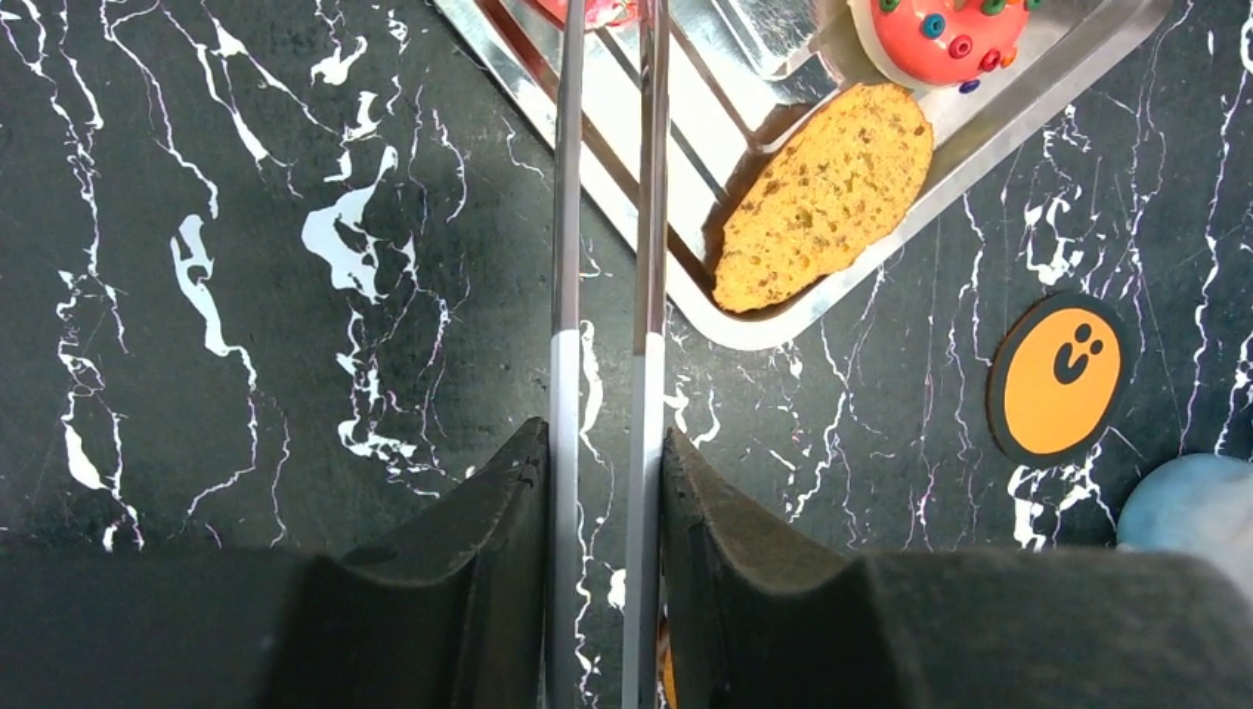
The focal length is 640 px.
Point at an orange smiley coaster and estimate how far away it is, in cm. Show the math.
Location: (1058, 368)
Edge pixels: (1017, 460), (1096, 300)
Span in the image = √((1096 - 1017)² + (460 - 300)²) = 178 px
Actual span ≈ 8.7 cm
Depth = focal length × actual span / span in the image = 640 × 8.7 / 178 = 31.3 cm
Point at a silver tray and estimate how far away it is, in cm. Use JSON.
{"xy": [738, 111], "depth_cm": 25.3}
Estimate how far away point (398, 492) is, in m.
0.268
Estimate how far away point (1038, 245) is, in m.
0.296
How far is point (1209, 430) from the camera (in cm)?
34.5
